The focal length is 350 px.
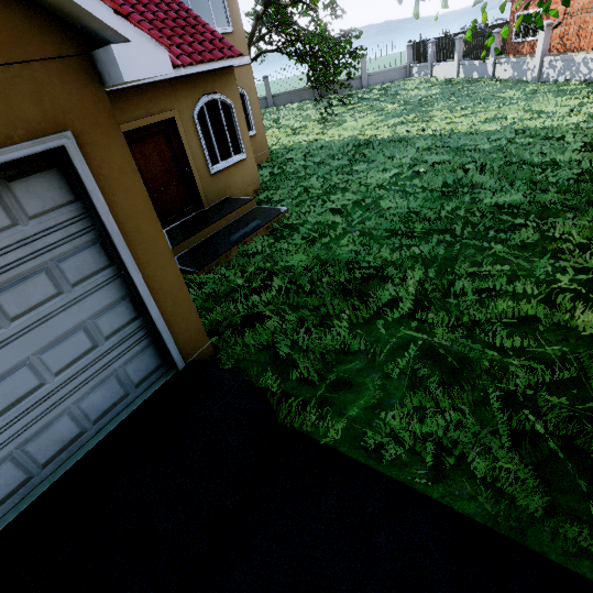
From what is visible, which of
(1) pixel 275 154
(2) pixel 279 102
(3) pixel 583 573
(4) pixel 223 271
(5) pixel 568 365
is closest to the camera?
(3) pixel 583 573

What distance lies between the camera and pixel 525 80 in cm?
1747

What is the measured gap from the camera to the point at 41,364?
116 inches

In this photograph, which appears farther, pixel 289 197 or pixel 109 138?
pixel 289 197

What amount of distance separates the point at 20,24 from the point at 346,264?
16.1 ft

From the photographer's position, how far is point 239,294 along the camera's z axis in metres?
5.70

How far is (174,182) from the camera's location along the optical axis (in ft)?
26.3

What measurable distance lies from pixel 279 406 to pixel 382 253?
3379 millimetres

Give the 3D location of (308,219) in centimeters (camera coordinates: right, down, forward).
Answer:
(26, -169, 770)

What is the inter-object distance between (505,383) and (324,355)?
1975 millimetres

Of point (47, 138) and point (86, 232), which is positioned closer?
point (47, 138)

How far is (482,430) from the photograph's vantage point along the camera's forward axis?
3142 mm

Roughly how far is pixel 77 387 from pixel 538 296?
5.63m

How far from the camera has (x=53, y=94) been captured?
2.56 m

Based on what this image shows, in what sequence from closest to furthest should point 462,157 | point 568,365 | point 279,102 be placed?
1. point 568,365
2. point 462,157
3. point 279,102

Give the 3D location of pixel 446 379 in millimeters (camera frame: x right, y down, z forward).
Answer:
(1523, 838, 3613)

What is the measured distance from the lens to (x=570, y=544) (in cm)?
257

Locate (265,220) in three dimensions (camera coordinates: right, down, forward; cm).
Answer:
(-70, -172, 791)

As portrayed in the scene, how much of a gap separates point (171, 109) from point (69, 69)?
18.1 ft

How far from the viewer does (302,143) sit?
47.7ft

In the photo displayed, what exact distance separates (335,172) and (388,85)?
66.5ft

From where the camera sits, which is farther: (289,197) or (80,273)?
(289,197)

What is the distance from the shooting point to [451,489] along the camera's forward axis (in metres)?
2.96
